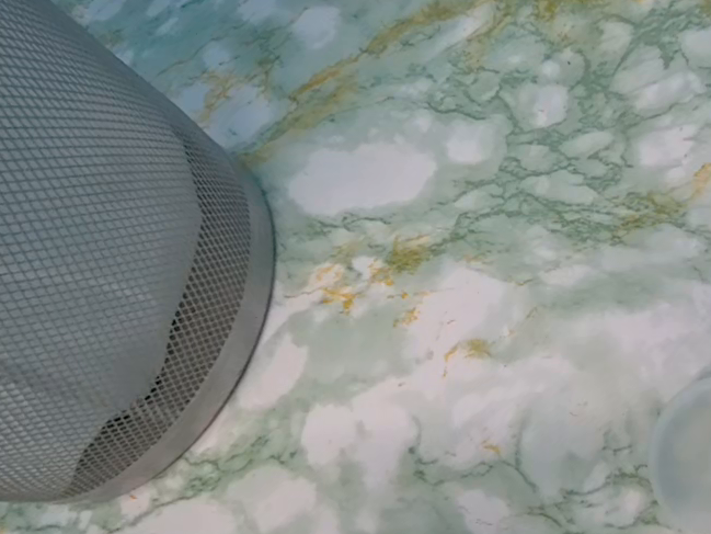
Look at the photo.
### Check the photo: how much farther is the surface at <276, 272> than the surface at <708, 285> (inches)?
4.9 inches

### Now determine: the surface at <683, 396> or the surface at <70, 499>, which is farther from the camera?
the surface at <70, 499>

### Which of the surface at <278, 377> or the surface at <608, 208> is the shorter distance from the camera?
the surface at <608, 208>

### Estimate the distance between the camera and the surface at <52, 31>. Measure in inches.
12.5 inches

